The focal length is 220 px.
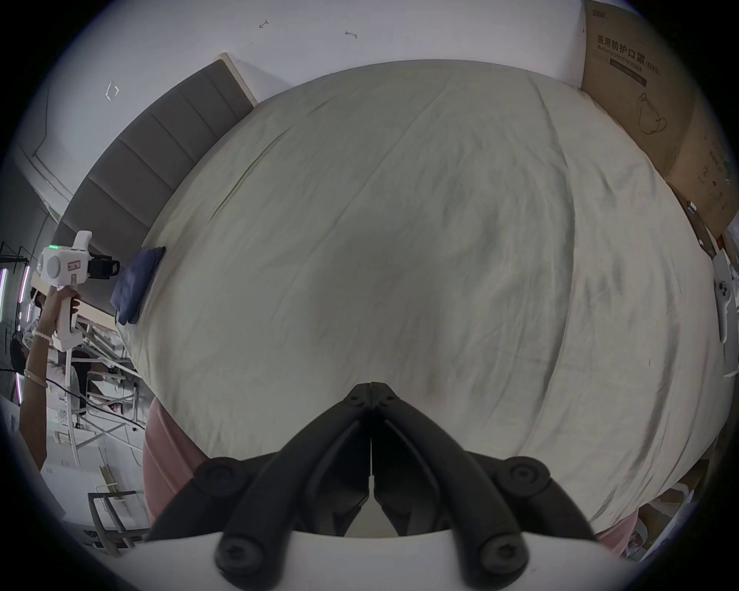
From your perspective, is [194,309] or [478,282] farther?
[194,309]

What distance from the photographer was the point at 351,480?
6.2cm

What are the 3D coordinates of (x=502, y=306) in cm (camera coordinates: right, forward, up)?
(9.8, 14.2, -0.7)

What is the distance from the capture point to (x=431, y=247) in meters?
0.17

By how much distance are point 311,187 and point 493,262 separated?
22.0cm

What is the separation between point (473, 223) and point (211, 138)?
103.0cm

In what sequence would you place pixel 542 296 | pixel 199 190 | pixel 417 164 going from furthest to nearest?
pixel 199 190 > pixel 417 164 > pixel 542 296

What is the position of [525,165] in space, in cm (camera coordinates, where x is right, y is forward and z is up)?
(18.3, 18.2, 15.3)

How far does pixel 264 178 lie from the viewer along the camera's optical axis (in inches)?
11.42

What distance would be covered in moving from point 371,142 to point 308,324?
25.5 centimetres

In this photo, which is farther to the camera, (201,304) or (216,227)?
(216,227)

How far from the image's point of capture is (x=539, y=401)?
110 mm

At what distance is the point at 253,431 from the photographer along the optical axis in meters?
0.15

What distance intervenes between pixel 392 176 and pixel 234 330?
23.4 cm

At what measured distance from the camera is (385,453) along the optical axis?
71mm

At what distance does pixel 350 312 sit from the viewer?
17.1 cm

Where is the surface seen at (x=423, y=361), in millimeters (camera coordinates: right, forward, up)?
(38, 144, -45)

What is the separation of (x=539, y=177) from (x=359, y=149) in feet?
0.75

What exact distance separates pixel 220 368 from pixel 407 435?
0.678 feet

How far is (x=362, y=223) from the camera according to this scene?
201 mm

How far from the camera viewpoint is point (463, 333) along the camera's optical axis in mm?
143

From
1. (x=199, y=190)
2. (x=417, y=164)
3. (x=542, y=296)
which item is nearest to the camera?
(x=542, y=296)
